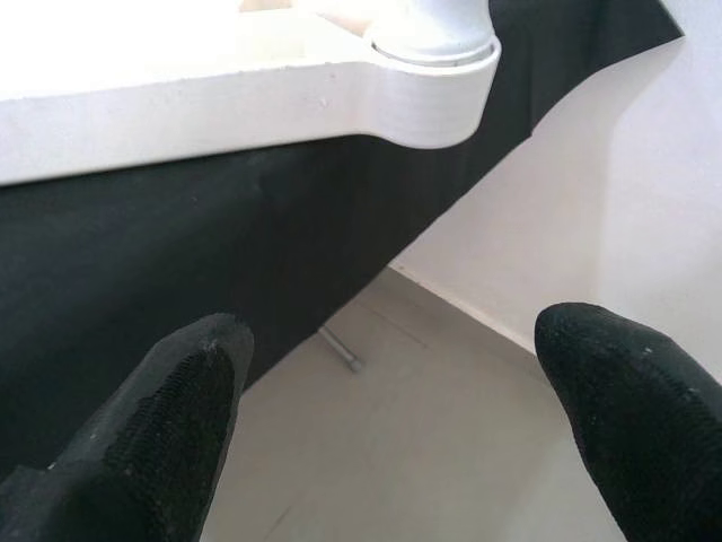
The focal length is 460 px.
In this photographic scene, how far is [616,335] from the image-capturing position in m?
0.08

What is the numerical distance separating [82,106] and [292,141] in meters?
0.09

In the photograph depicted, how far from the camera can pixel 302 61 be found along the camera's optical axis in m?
0.20

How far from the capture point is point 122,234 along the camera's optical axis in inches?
7.35

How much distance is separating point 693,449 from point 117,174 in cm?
22.0

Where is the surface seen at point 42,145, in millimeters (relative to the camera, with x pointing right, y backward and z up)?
(-129, -183, 51)

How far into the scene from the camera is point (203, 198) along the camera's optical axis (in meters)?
0.20

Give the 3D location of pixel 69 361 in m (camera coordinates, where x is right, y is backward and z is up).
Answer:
(-0.115, -0.179, -0.035)

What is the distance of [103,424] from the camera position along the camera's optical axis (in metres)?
0.06

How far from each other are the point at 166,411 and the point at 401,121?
0.603 ft

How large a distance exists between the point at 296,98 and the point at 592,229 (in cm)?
60.8

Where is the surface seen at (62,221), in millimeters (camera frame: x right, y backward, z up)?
(-122, -186, 20)

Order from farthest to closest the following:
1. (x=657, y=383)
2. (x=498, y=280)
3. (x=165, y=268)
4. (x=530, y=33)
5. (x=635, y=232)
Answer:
(x=498, y=280), (x=635, y=232), (x=530, y=33), (x=165, y=268), (x=657, y=383)

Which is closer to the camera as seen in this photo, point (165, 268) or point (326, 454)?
point (165, 268)

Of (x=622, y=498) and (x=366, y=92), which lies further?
(x=366, y=92)

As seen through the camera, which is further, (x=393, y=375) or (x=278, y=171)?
(x=393, y=375)

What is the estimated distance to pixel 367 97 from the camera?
0.694 feet

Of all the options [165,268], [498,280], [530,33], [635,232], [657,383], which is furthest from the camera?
[498,280]

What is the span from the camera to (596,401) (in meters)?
0.08

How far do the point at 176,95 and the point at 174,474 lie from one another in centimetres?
17.0

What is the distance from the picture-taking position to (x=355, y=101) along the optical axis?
21.2 centimetres

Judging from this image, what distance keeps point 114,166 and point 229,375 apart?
0.15m

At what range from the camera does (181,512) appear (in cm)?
6.7
